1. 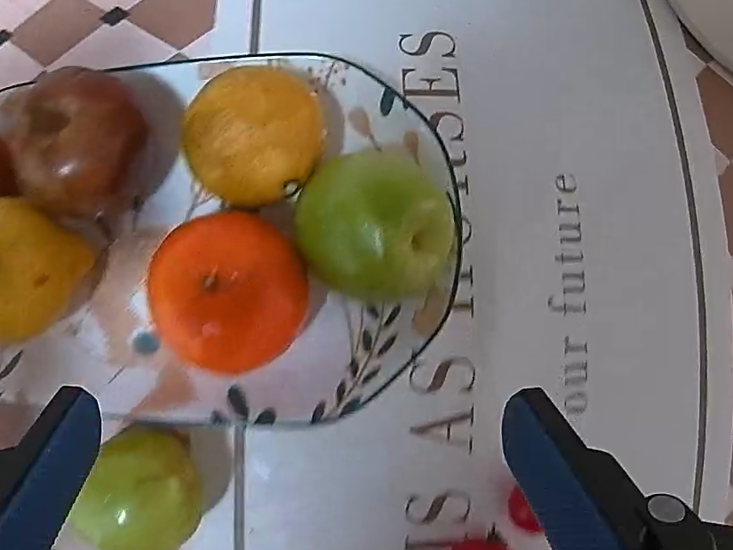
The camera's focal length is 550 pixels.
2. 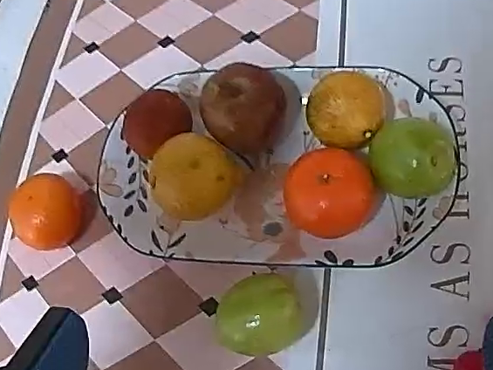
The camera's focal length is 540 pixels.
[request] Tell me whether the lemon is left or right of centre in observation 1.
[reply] left
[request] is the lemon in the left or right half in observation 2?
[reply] right
